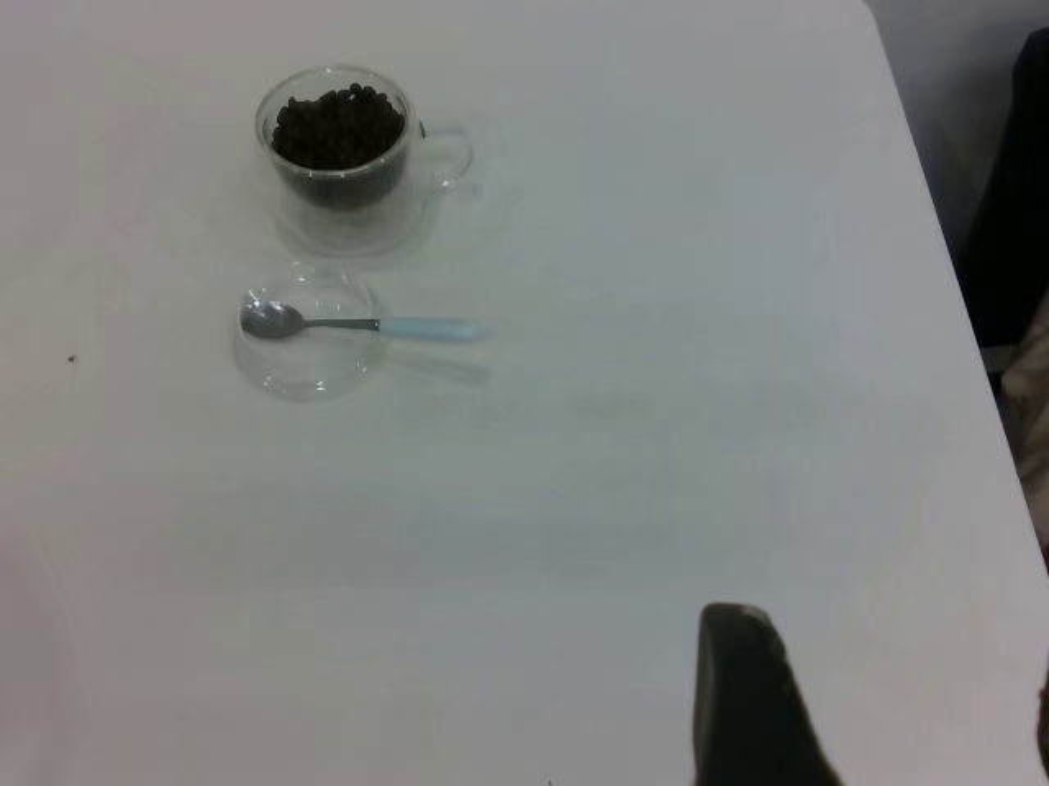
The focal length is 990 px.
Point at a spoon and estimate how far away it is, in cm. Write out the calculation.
Position in the image: (271, 320)
Opposite edges: (239, 316), (477, 340)
Size in the image = sqrt((477 - 239)^2 + (340 - 316)^2) = 239 px
Actual size: about 13.5 cm
Depth = focal length * actual size / size in the image = 990 * 13.5 / 239 = 55.9 cm
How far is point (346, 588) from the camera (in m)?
0.49
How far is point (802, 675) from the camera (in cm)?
46.6
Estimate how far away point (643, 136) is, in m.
0.66
